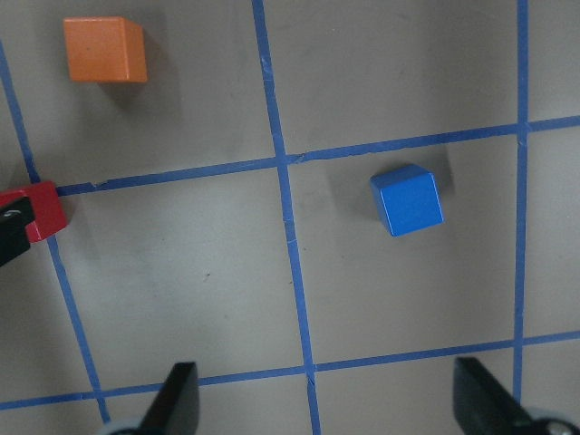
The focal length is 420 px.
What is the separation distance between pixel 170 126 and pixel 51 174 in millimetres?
131

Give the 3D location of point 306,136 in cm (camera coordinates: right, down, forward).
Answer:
(1.4, -7.9, 41.0)

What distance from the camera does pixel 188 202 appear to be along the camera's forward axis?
1.397ft

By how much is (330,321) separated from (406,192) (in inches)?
6.85

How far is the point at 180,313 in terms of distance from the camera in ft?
1.507

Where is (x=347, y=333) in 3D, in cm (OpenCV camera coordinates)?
(6.2, 12.9, 46.8)

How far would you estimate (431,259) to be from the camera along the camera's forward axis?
445 mm

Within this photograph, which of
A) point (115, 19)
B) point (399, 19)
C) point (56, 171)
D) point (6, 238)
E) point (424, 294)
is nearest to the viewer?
point (6, 238)

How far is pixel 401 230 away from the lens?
1.254 ft

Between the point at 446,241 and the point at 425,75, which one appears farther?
the point at 446,241

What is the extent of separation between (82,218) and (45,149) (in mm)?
75

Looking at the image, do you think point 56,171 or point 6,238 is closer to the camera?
point 6,238

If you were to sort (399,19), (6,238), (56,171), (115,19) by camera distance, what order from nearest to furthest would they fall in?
(6,238) → (115,19) → (399,19) → (56,171)

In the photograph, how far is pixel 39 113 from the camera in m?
0.401

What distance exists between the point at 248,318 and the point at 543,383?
35.1cm

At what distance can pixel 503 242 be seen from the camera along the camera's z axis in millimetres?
441

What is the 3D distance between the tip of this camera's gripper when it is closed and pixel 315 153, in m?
0.281

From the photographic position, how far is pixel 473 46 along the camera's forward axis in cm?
38.9

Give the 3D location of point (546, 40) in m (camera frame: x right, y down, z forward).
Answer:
(0.235, -0.164, 0.388)

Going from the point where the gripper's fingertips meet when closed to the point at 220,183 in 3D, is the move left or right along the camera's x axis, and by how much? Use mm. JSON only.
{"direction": "left", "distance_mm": 83}

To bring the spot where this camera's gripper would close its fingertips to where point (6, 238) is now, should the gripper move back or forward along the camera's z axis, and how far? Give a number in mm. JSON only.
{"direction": "forward", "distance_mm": 125}

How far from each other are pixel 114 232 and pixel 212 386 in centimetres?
20.7

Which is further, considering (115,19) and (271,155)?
(271,155)

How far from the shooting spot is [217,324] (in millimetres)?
463

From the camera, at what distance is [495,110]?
1.328 feet

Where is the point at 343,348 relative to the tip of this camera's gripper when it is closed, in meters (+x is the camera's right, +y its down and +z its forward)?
(0.046, 0.089, 0.313)

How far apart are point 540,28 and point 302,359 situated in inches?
16.09
